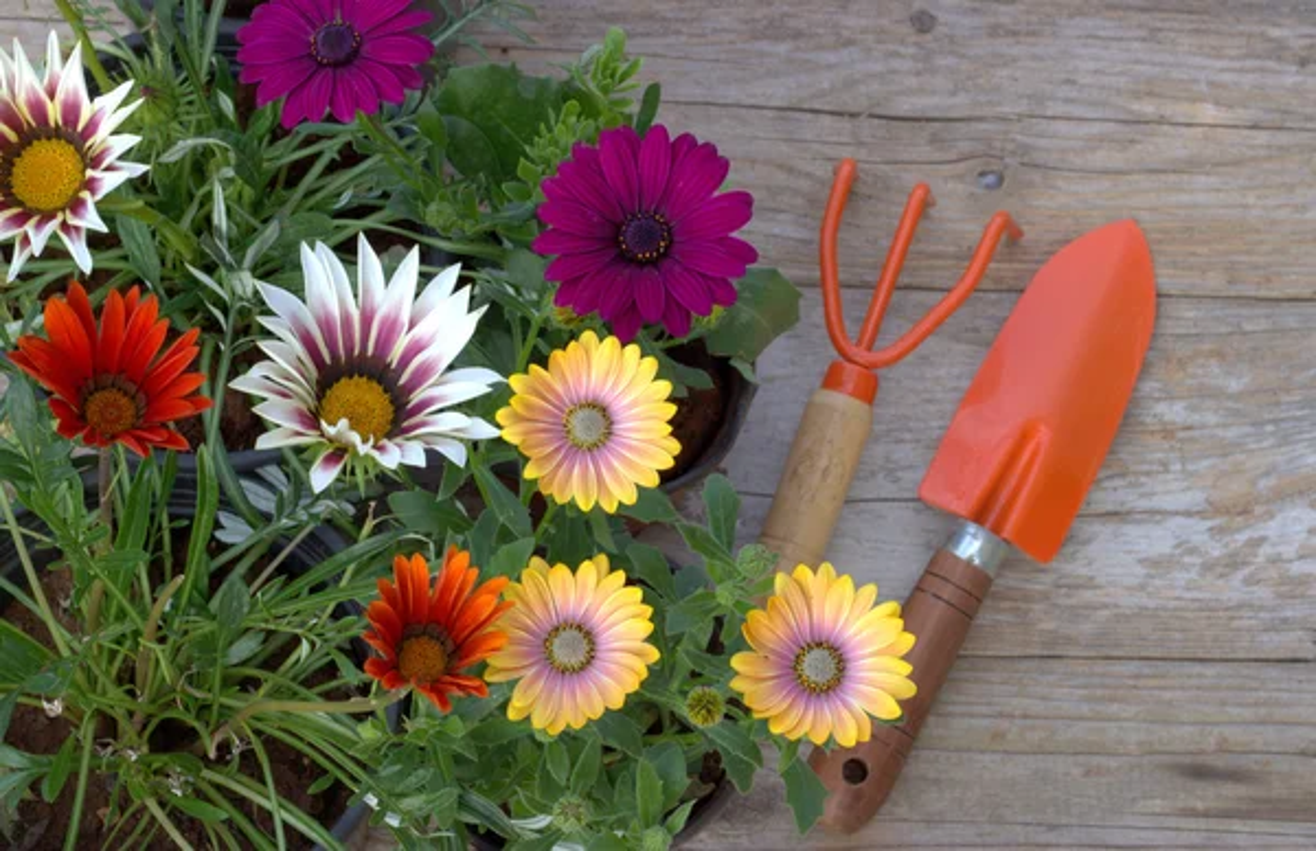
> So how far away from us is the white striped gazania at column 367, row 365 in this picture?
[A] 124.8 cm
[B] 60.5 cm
B
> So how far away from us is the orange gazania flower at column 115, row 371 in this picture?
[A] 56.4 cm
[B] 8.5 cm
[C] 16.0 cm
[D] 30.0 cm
A
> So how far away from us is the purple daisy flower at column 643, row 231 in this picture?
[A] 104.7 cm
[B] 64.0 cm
B
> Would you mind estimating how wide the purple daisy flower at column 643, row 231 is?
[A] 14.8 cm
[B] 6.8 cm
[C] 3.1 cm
B
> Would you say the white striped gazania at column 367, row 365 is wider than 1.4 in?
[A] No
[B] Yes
B
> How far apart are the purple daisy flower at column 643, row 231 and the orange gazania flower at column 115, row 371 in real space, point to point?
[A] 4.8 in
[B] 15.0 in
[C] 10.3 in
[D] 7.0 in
D
